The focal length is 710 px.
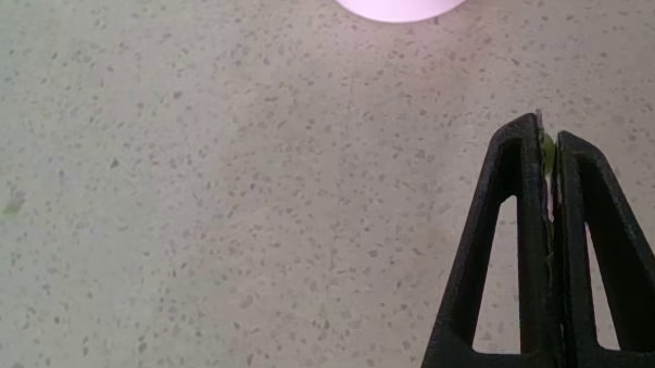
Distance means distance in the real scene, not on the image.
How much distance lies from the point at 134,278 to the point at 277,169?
0.266ft

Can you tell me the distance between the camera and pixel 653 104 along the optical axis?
1.001 feet

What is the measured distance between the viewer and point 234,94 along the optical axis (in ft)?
1.230

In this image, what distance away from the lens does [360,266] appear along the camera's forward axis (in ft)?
1.047

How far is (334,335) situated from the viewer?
0.311 m

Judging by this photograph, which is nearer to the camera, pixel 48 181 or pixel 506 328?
pixel 506 328

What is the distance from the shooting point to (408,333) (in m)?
0.300

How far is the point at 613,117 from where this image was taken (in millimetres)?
308

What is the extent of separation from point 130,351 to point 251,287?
59 millimetres

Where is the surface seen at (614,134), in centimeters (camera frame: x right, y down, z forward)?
(13.0, -2.3, 30.4)

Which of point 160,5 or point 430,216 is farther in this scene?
point 160,5

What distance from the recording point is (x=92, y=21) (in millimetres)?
415

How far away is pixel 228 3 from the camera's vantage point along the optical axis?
399 millimetres

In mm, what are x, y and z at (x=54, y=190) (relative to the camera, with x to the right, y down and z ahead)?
(-130, 3, 380)

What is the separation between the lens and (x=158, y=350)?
33.3cm

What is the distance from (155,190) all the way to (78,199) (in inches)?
1.53

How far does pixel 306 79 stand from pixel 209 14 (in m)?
0.072

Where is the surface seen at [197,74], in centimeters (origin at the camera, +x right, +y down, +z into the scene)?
(-6.4, -5.7, 38.6)

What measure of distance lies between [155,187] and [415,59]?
14.1cm

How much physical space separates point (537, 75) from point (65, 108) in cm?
24.1
